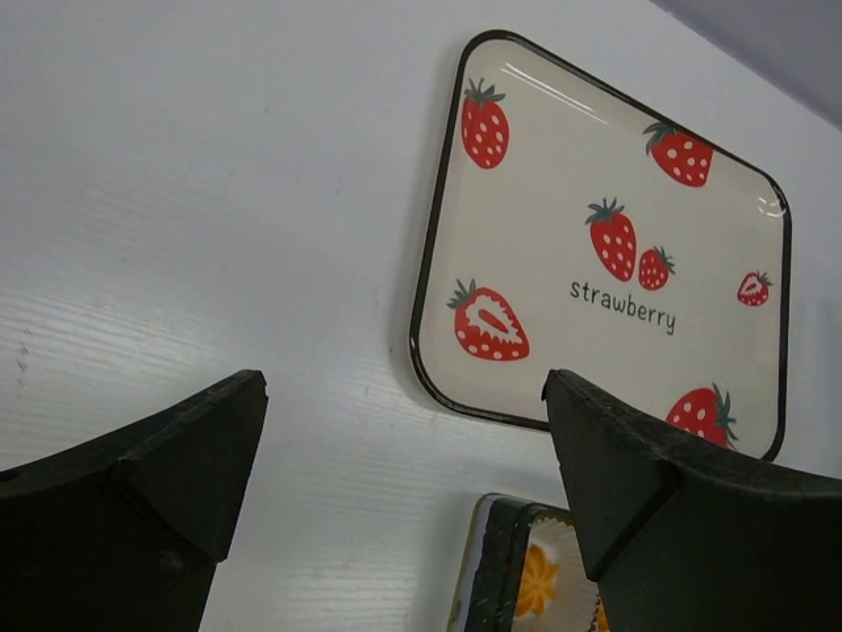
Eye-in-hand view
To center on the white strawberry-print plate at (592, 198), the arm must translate right.
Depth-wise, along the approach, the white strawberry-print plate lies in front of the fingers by 23 cm.
